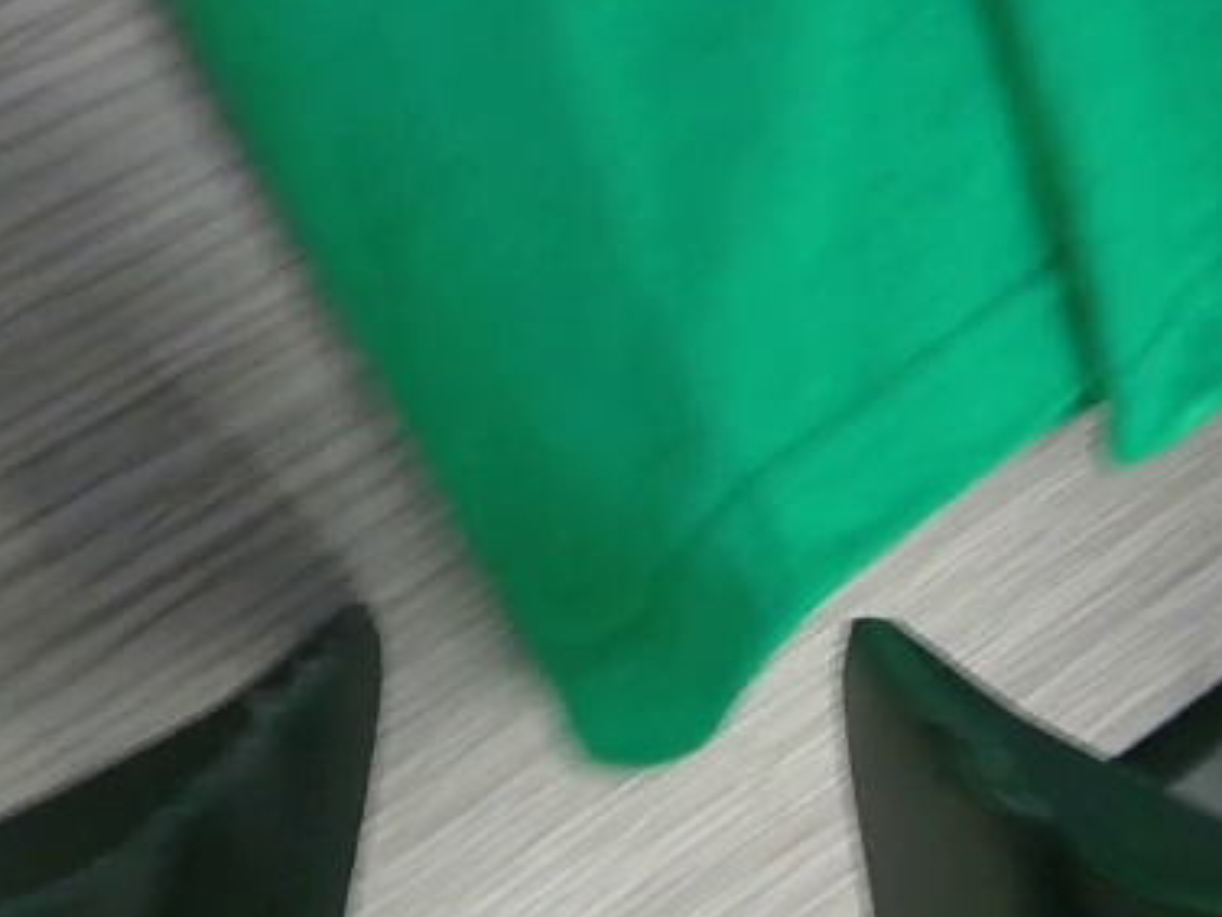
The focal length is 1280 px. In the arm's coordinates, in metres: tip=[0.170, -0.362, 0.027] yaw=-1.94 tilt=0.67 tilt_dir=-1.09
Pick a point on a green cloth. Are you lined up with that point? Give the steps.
Green cloth: pixel (768, 102)
Where the gripper would land if it went straight down: (577, 603)
Offset right in the image ≈ 0.024 m
Offset up in the image ≈ 0.058 m
Image right, in the arm's axes = (cos(yaw), sin(yaw)) = (cos(-1.94), sin(-1.94)) = (-0.361, -0.933)
Image up, in the arm's axes = (-sin(yaw), cos(yaw)) = (0.933, -0.361)
Move = offset right · image right + offset up · image up = 0.024 · (-0.361, -0.933) + 0.058 · (0.933, -0.361) = (0.045, -0.043) m
Goal = tip + move = (0.170, -0.362) + (0.045, -0.043) = (0.215, -0.405) m
Distance to move = √(0.045² + (-0.043)²) = 0.062 m
Lined up (within 0.02 m)? 0.062 ≥ 0.02, so no
